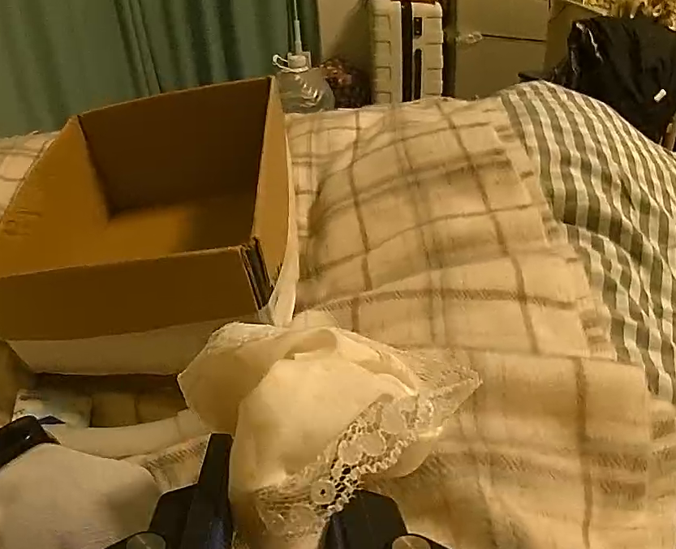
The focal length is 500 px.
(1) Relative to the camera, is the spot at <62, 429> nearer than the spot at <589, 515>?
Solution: Nope
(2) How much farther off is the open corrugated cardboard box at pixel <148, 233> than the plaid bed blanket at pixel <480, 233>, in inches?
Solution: 3.5
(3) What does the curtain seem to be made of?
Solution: Green fabric
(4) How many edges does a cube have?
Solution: Twelve
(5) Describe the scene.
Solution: A dark gripper is at the bottom of the view, by a crumpled cream cloth with lace trim. Behind it, an open, empty-looking box sits on a bed with checked and striped covers. A green curtain, a pale suitcase and a clear container are in the background.
